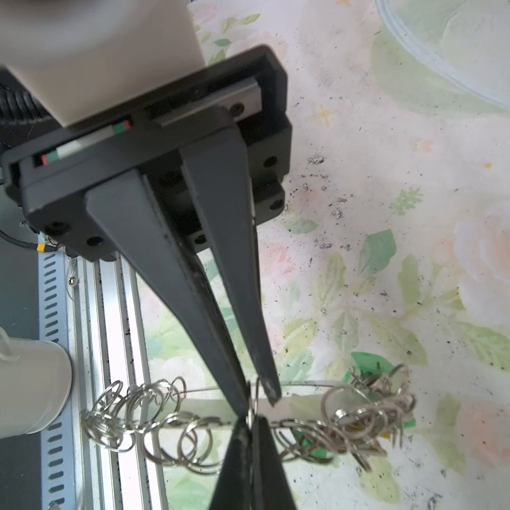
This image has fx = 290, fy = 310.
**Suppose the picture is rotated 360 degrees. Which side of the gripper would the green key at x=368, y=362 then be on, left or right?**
right

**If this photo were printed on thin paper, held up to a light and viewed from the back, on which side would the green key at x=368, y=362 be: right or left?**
left

